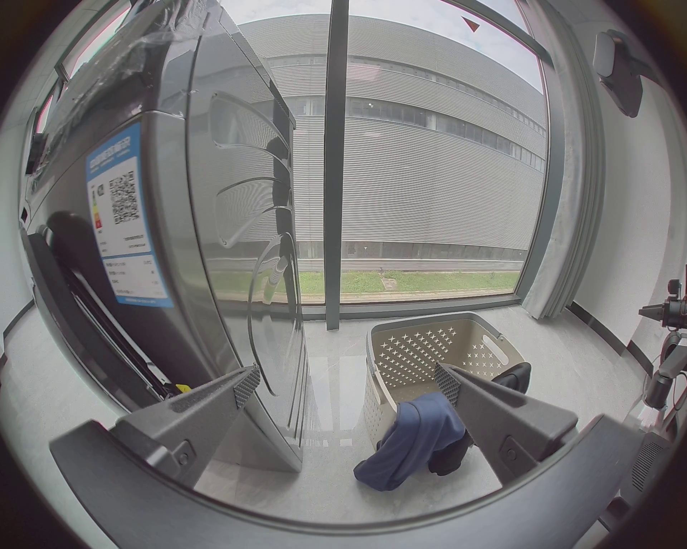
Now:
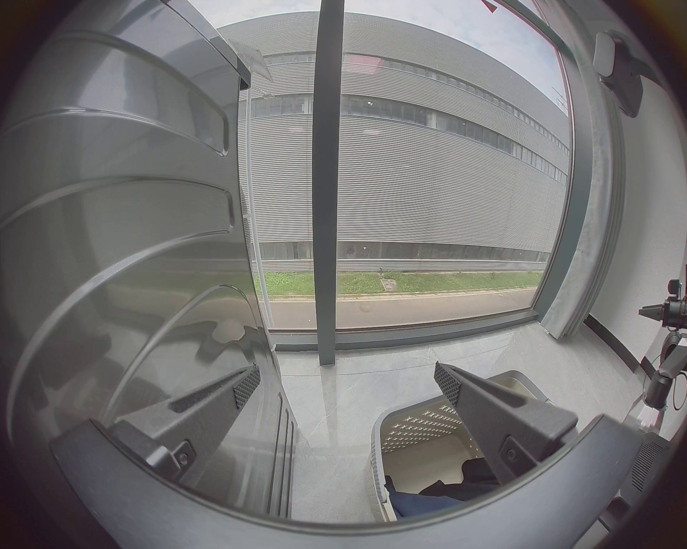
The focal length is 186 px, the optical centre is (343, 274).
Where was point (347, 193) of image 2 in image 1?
[351, 194]
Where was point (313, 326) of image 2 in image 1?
[322, 301]
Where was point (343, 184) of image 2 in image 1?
[347, 185]
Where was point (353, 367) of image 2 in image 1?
[354, 331]
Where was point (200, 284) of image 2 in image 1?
[284, 229]
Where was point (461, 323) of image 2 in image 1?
[446, 301]
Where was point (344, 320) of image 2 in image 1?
[346, 295]
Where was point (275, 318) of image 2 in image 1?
hidden
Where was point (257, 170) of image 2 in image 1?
hidden
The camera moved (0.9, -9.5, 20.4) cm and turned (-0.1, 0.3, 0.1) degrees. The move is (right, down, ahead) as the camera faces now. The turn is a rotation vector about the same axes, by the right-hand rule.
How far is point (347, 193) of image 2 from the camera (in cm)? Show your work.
Match in image 1: (351, 194)
Lens distortion: small
Without the rotation = (351, 194) rotated by (0.1, -0.3, -0.1) degrees = (350, 194)
Shift in x = 350 − 347 = 3 px, too small to triangulate
Depth ≈ 60.3 cm
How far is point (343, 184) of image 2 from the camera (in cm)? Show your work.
Match in image 1: (347, 185)
Lens distortion: small
Without the rotation = (347, 185) rotated by (0.1, -0.3, -0.1) degrees = (346, 185)
Shift in x = 346 − 343 = 3 px, too small to triangulate
Depth ≈ 59.0 cm
